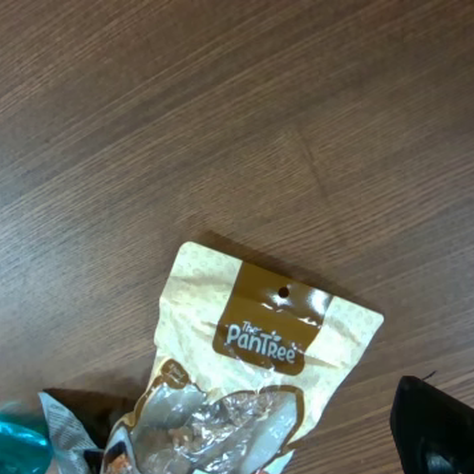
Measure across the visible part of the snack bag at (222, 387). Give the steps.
Physical size ≈ 13.1 cm
Edges: (155, 362), (317, 422)
Size in pixels = sqrt((317 - 155)^2 + (422 - 362)^2) = 173 px
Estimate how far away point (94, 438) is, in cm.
34.2
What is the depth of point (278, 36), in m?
0.276
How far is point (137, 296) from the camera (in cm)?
32.7
